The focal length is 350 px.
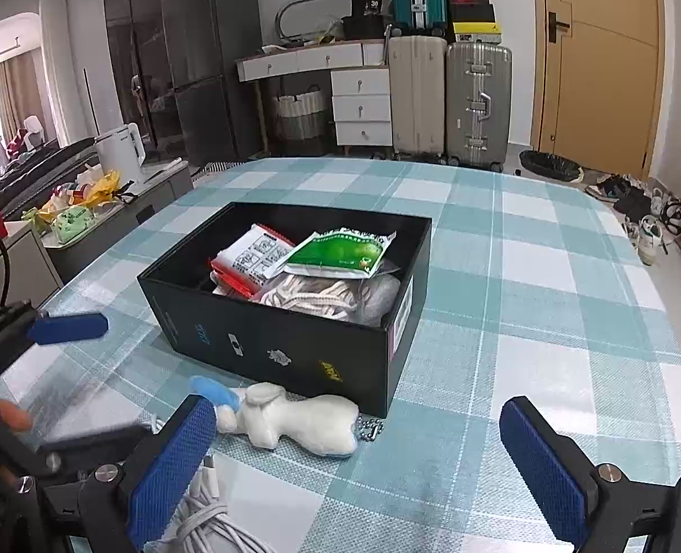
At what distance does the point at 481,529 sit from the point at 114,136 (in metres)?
1.29

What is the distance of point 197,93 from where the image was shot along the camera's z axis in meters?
2.02

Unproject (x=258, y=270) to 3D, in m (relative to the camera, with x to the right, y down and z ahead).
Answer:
(-0.058, -0.005, 0.239)

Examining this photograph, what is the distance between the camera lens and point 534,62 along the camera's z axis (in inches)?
63.38

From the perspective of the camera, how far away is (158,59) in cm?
199.8

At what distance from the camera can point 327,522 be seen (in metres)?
0.14

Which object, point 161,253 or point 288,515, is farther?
point 161,253

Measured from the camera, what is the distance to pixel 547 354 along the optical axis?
21.3 centimetres

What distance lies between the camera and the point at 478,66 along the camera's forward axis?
1.41m

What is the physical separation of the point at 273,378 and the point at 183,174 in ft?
3.68

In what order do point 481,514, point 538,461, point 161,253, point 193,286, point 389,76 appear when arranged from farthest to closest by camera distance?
point 389,76 > point 161,253 > point 193,286 > point 481,514 > point 538,461

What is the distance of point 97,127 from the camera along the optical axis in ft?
8.21

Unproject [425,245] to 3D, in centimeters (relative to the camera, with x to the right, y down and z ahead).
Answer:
(5.5, -2.1, 22.2)

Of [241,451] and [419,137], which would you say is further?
[419,137]

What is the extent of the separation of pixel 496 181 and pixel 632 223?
1.20 metres

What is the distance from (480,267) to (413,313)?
12.3 cm

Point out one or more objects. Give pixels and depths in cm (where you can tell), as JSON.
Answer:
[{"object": "red-and-white packet", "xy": [252, 260], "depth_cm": 24.5}, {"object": "table", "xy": [540, 297], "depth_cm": 26.3}, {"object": "black box", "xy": [286, 333], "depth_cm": 17.5}, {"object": "blue ear", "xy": [215, 391], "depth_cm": 18.0}, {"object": "green packet", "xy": [339, 254], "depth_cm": 22.1}, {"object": "door", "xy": [596, 43]}]

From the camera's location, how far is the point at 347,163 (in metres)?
0.58
